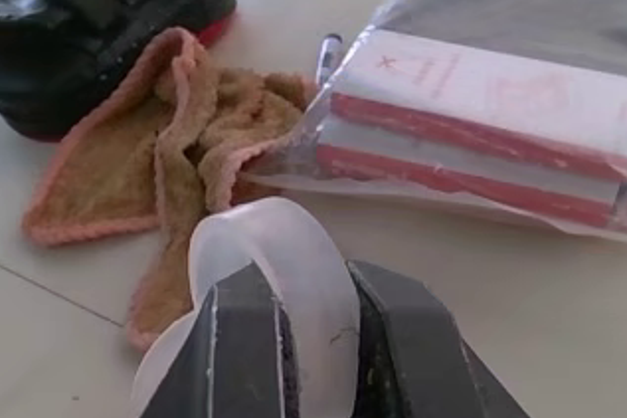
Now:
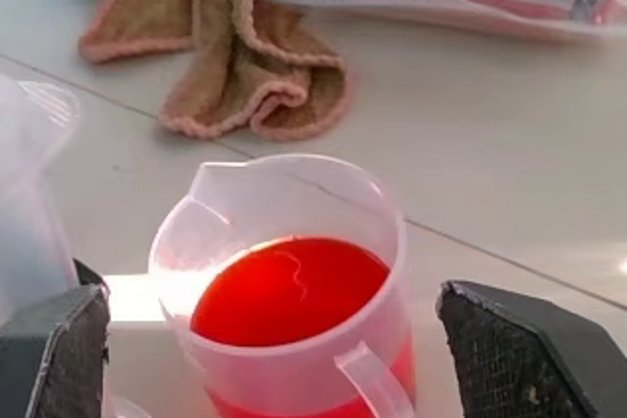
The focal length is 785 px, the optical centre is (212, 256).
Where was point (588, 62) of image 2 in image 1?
[624, 261]
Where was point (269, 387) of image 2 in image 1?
out of view
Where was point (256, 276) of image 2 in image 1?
out of view
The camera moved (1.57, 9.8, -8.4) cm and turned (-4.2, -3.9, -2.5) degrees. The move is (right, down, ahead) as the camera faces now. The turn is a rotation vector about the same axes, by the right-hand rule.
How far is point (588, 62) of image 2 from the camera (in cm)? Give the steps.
Match in image 1: (624, 261)
Lens distortion: small
Without the rotation = (624, 261) rotated by (4.2, 3.9, 2.5) degrees = (696, 222)
Parallax in y = 222 − 62 = 160 px
Pixels from centre = 222 − 256 = -34 px
Depth = (focal length × move down − pixels from centre × move ahead) ÷ parallax = (785 × 9.8 − (-34) × (-8.4)) ÷ 160 = (7693 − 285.6) ÷ 160 = 7407.4 ÷ 160 = 46.3 cm
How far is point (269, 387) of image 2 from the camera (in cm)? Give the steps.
Match in image 1: out of view, so can't triangulate
Depth by eye ≈ 27.0 cm
